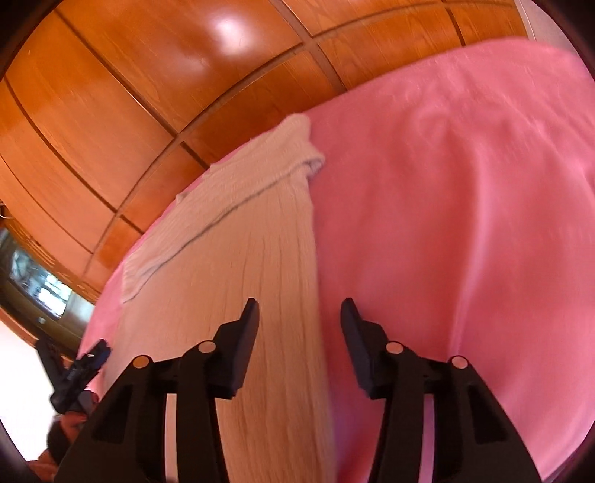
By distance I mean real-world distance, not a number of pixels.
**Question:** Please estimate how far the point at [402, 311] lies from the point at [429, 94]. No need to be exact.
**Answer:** about 12 inches

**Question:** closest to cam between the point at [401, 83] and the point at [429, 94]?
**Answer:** the point at [429, 94]

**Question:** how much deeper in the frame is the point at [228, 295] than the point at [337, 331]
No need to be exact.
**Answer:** about 3 inches

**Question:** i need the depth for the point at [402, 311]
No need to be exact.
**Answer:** about 5 inches

